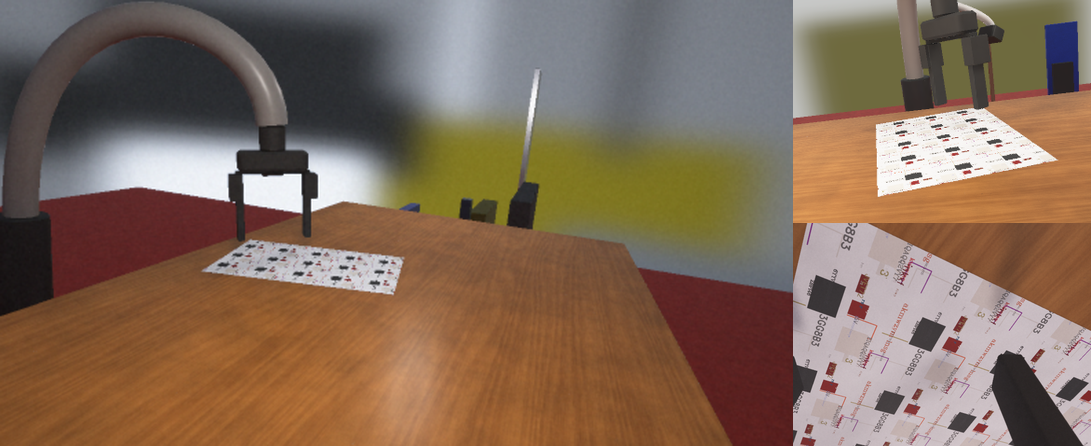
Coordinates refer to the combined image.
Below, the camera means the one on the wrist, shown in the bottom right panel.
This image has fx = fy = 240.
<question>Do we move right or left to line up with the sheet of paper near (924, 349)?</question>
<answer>right</answer>
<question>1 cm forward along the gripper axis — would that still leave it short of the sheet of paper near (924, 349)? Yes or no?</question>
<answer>yes</answer>
